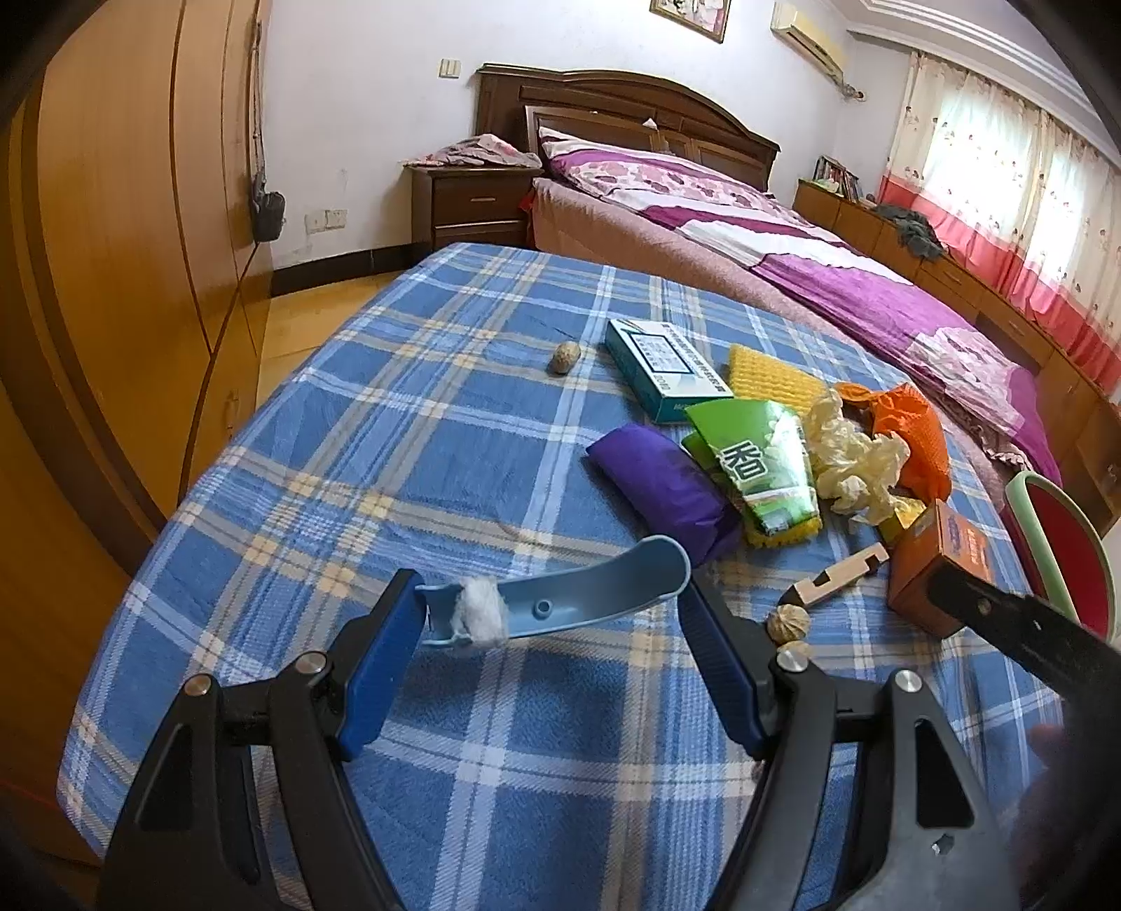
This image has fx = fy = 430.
Hooking the green packet located at (753, 438) and towing it rightward across the picture would take it which way, away from the centre or toward the centre? -> away from the centre
Going by the picture, should the green packet located at (753, 438) be shifted left or right to make it less off-centre? -> left
